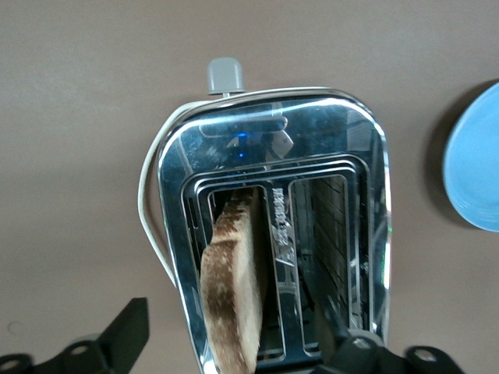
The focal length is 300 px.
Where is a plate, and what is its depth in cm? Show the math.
Position in the image: (472, 151)
Opposite edges: (470, 104), (470, 223)
Apparent size = 223 - 104 = 119 px
Physical size ≈ 15.0 cm
Depth = focal length · physical size / apparent size = 300 · 15.0 / 119 = 37.8 cm
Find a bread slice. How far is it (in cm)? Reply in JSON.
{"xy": [232, 260], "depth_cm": 16.9}
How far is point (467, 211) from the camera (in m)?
0.39
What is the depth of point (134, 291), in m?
0.41
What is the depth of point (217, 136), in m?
0.18
